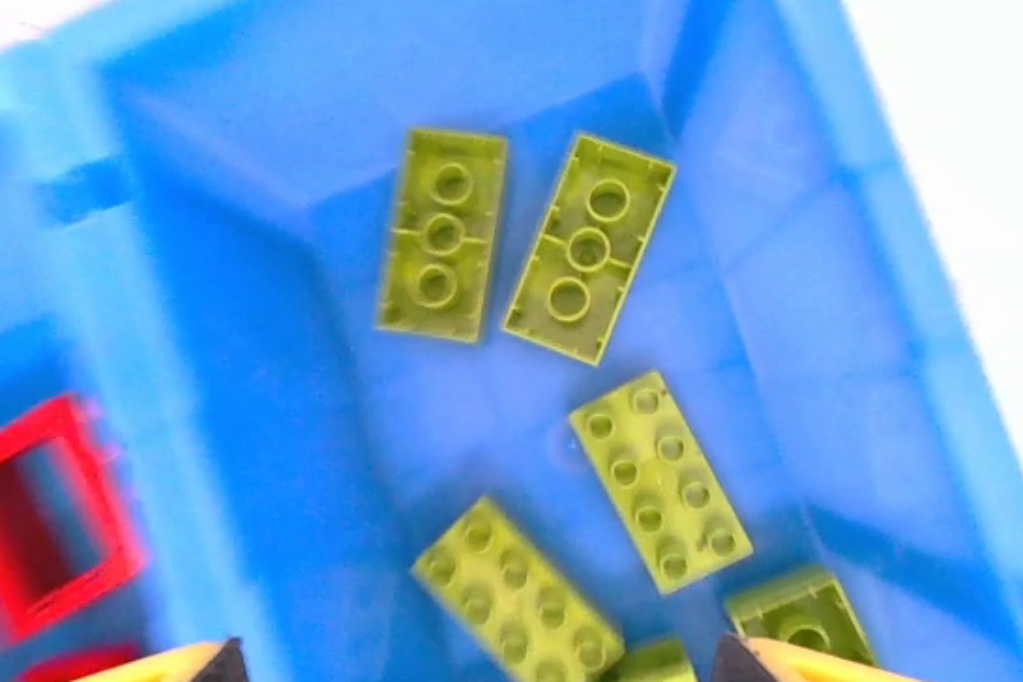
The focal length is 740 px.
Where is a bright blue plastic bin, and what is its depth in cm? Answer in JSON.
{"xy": [132, 212], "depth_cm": 15.3}
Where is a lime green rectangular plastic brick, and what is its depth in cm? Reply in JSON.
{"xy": [611, 192], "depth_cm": 22.7}
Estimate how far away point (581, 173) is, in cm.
22.8
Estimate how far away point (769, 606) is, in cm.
21.1
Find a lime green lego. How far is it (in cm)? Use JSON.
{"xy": [486, 572], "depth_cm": 22.9}
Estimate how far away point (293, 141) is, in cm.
21.4
